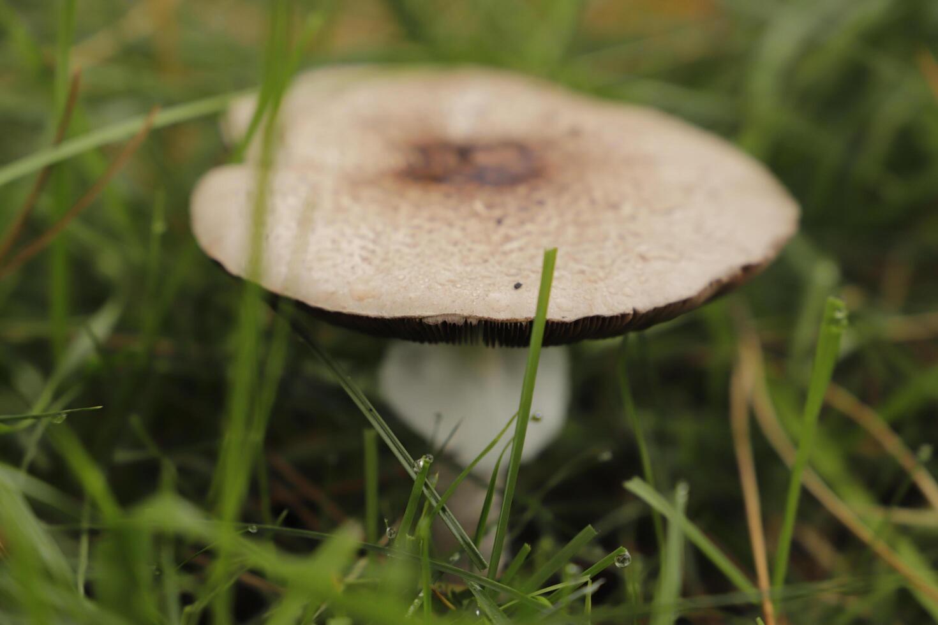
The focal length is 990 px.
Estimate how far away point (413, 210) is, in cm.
14.6
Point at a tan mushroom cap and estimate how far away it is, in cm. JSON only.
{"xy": [492, 208], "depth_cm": 14.8}
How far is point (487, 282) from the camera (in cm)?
13.1
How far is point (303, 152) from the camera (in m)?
0.160
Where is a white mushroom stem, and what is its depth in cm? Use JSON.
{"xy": [472, 407], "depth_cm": 15.8}
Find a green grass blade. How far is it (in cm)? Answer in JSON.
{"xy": [522, 407], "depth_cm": 12.7}
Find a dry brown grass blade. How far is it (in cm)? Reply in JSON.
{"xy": [305, 487], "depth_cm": 17.1}
